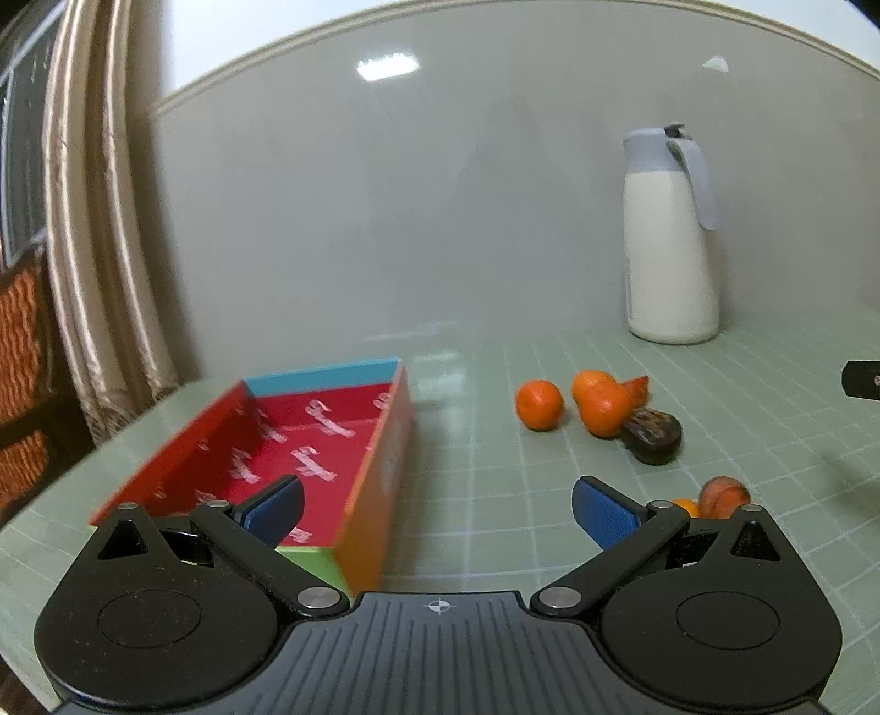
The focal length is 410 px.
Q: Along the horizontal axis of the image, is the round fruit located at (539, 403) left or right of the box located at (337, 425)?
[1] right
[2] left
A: 1
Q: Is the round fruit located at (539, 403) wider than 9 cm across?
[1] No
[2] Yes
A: 1
